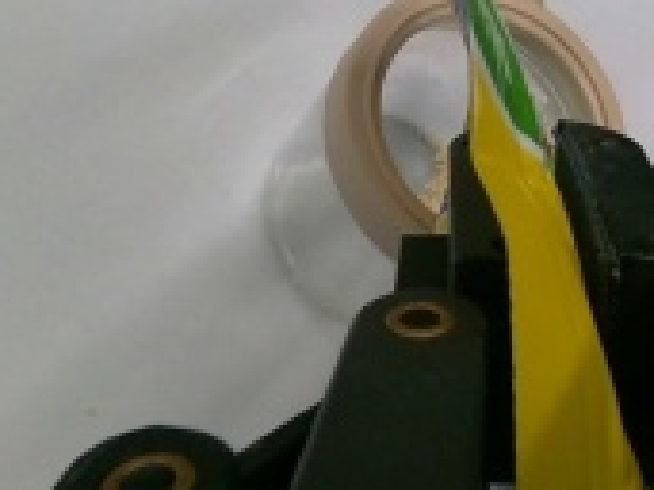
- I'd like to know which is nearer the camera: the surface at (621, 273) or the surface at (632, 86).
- The surface at (621, 273) is closer.
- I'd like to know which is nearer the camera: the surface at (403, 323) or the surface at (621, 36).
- The surface at (403, 323) is closer.
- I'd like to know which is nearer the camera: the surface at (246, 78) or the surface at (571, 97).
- The surface at (571, 97) is closer.
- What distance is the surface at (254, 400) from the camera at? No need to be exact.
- Approximately 264 mm.
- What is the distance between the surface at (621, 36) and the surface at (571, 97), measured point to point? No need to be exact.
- About 143 mm apart.
